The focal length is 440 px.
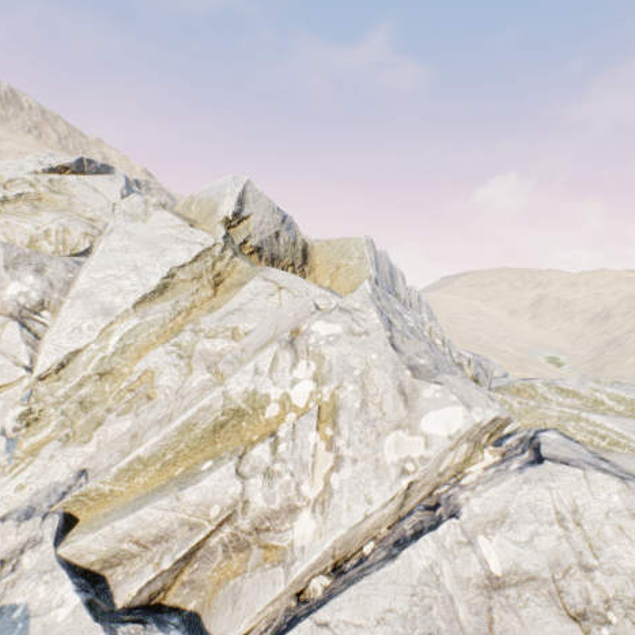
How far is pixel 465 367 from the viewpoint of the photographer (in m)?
17.2

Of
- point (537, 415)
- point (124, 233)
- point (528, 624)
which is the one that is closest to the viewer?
point (528, 624)

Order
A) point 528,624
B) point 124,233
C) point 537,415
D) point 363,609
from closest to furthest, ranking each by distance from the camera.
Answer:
point 528,624, point 363,609, point 537,415, point 124,233

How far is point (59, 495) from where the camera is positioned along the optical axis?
961 cm

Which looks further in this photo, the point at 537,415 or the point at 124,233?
the point at 124,233

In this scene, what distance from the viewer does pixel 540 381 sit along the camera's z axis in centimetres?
1615

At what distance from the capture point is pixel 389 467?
22.8 ft

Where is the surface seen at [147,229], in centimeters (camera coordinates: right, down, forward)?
(-656, -343, 1654)

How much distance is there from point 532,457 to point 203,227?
47.1ft

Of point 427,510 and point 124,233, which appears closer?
point 427,510

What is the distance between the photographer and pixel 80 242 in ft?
62.4

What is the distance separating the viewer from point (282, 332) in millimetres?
10900

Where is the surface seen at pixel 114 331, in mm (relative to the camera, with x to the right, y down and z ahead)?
(-6497, 416, 13853)

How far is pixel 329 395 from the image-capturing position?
839 centimetres

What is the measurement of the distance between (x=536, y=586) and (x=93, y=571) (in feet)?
22.3

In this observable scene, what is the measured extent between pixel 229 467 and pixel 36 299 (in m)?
12.2

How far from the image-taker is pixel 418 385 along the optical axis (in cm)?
802

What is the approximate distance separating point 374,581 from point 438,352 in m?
6.18

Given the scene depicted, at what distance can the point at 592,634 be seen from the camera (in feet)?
16.9

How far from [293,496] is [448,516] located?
238cm

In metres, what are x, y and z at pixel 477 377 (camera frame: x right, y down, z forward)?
(6.50, 2.40, 17.90)

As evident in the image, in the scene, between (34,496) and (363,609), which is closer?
(363,609)

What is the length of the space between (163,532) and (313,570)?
2.57 metres
